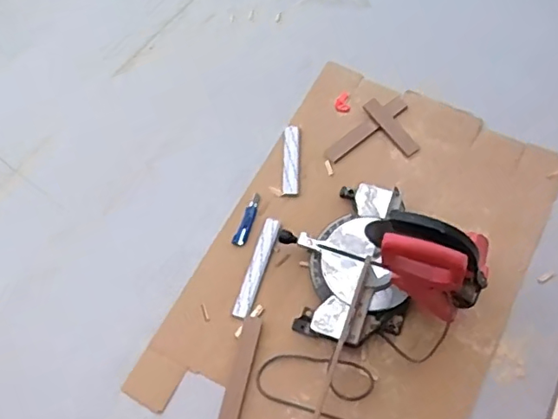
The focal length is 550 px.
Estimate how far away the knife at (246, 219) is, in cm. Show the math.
Opposite edges: (259, 194), (236, 246)
Physical size across the view ≈ 16.7 cm
Size in the image = √((259 − 236)² + (246 − 194)²) = 57 px
Distance from the camera = focal length × physical size / size in the image = 550 × 16.7 / 57 = 161.1 cm
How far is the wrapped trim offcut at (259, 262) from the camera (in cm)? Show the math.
Opposite edges: (274, 219), (238, 318)
Physical size across the view ≈ 30.0 cm
Size in the image = √((274 − 238)² + (318 − 219)²) = 105 px
Distance from the camera = focal length × physical size / size in the image = 550 × 30.0 / 105 = 157.1 cm
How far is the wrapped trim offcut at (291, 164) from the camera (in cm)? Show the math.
Opposite edges: (292, 125), (290, 195)
Physical size across the view ≈ 21.7 cm
Size in the image = √((292 − 290)² + (195 − 125)²) = 70 px
Distance from the camera = focal length × physical size / size in the image = 550 × 21.7 / 70 = 170.5 cm
